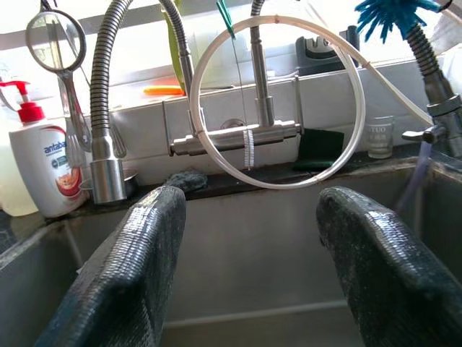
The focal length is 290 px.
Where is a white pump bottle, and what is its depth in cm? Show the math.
Location: (49, 167)
Edges: (14, 81), (66, 212)
Apparent size = √((66 - 14)² + (212 - 81)²) = 141 px
Actual size ≈ 19.8 cm
Depth = focal length · actual size / apparent size = 290 · 19.8 / 141 = 40.7 cm
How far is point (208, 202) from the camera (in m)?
0.418
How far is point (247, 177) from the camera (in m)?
0.387
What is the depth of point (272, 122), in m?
0.395
